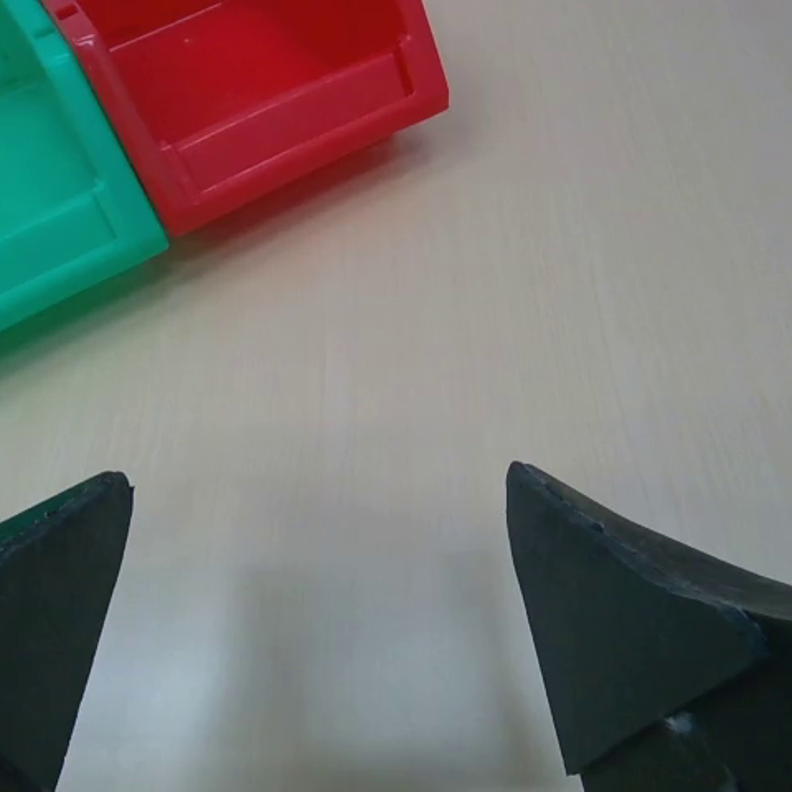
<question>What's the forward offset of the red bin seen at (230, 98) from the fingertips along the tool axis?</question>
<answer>223 millimeters</answer>
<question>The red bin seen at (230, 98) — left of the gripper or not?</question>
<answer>Yep</answer>
